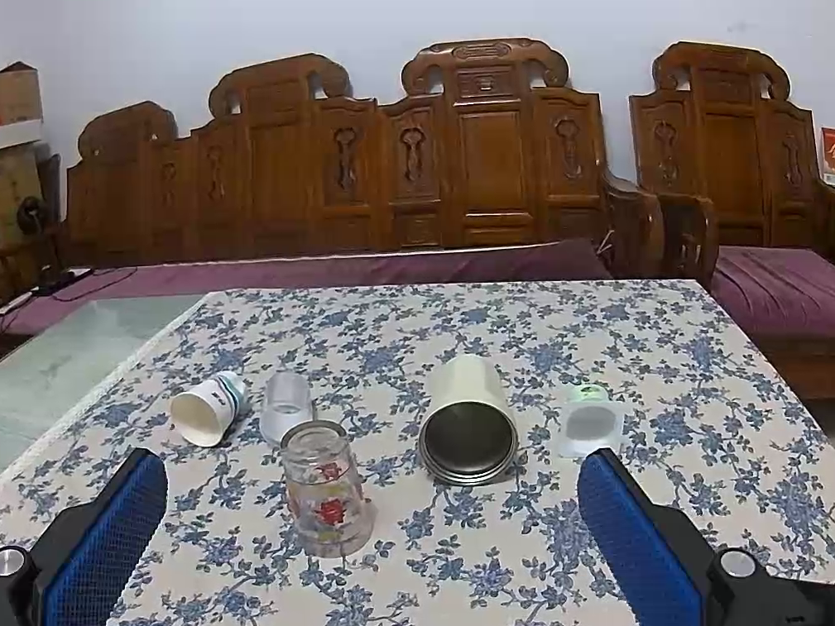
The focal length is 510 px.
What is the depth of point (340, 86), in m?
1.566
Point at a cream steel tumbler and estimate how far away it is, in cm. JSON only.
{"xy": [468, 424], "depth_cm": 47.1}
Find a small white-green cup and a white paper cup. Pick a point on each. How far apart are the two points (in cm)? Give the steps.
Small white-green cup: at (592, 420), depth ~ 45.3 cm
White paper cup: at (208, 408), depth ~ 53.9 cm
Difference across the image ~ 39.5 cm
Depth difference = 53.9 - 45.3 = 8.6 cm
Straight-line distance = sqrt(difference across the image**2 + depth difference**2) = sqrt(39.5**2 + 8.6**2) = 40.4 cm
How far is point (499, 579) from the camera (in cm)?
35.0
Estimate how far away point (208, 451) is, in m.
0.549
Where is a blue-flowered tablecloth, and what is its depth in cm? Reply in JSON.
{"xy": [458, 625], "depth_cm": 31.5}
